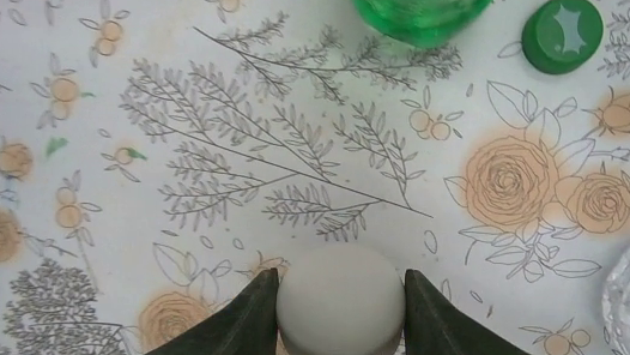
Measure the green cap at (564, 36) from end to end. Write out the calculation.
Physical size: about 2.8 cm
Endpoints: (538, 10), (587, 59)
Apparent size = sqrt((587 - 538)^2 + (59 - 10)^2) = 69 px
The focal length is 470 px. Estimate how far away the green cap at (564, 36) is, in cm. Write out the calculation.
Distance from the camera = focal length * physical size / apparent size = 470 * 2.8 / 69 = 19.1 cm
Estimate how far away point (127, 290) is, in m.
0.230
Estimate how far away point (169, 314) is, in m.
0.229
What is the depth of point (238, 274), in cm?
22.4
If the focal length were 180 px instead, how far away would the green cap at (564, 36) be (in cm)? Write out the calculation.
Distance from the camera = focal length * physical size / apparent size = 180 * 2.8 / 69 = 7.3 cm
